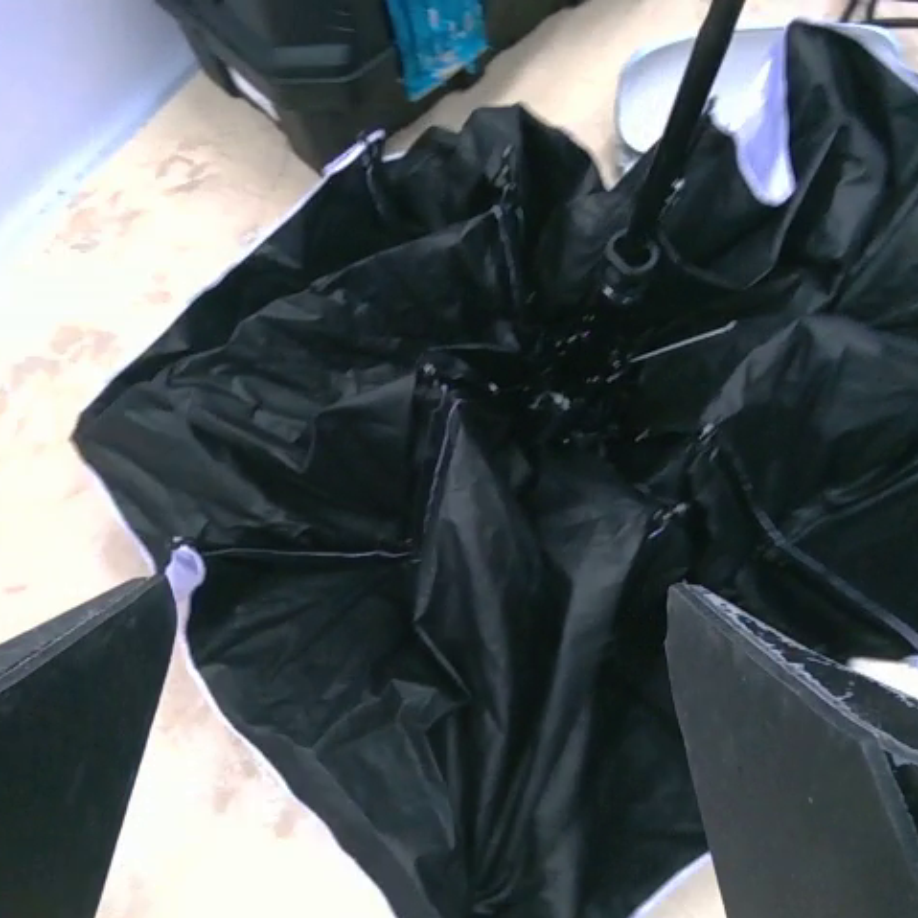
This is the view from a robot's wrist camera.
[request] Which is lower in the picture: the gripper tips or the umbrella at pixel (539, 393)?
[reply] The gripper tips.
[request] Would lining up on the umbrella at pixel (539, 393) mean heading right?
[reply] Yes.
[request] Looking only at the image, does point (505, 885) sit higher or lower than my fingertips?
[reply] Lower.
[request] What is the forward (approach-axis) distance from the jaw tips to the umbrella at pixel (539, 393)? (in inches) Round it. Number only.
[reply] 8
